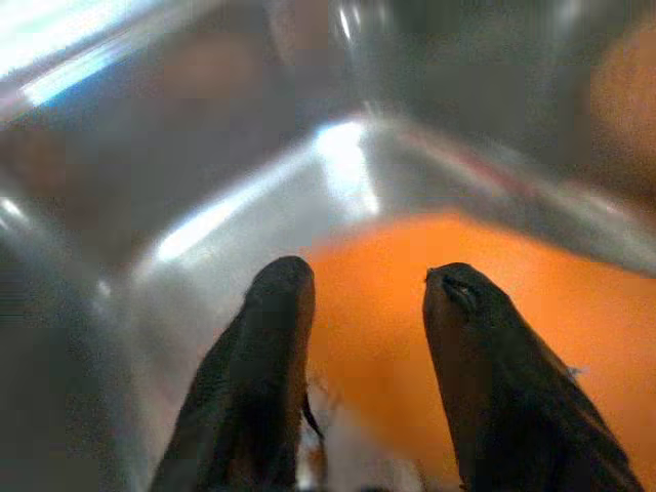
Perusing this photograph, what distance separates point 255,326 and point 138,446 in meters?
0.211

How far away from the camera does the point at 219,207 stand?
33.6 cm

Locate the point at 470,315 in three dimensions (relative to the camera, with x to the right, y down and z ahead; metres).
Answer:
(0.025, 0.013, 0.075)

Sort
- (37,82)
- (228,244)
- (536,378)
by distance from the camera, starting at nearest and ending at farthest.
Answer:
(536,378) < (37,82) < (228,244)

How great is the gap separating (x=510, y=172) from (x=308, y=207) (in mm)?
156

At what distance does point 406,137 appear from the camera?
0.351m

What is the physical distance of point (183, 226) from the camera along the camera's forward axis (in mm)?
326

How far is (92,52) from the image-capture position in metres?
0.260

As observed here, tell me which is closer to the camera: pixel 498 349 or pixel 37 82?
pixel 498 349

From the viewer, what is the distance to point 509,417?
0.206 feet

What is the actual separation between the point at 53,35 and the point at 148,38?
0.078m

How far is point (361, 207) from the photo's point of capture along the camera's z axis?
333mm

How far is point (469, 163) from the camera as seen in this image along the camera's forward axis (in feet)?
1.054

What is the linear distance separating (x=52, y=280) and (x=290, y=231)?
6.36 inches

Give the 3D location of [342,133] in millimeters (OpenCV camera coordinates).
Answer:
(10, -97, 358)

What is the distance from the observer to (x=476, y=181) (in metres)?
0.316

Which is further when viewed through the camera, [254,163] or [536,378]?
[254,163]

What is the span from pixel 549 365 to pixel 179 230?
0.994 feet

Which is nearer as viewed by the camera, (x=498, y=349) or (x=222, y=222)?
(x=498, y=349)

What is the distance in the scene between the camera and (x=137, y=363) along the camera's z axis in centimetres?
26.9

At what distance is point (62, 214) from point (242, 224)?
124mm

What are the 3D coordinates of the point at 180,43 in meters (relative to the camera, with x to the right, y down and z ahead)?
(-0.099, -0.133, 0.272)

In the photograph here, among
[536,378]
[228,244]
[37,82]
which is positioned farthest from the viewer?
[228,244]
